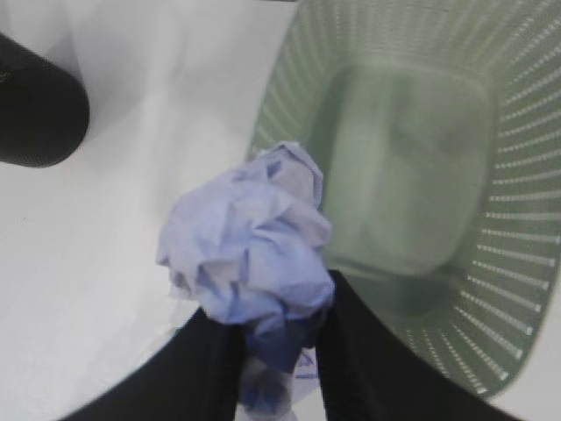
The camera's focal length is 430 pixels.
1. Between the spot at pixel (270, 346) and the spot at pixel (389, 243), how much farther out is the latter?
197mm.
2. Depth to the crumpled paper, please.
91mm.
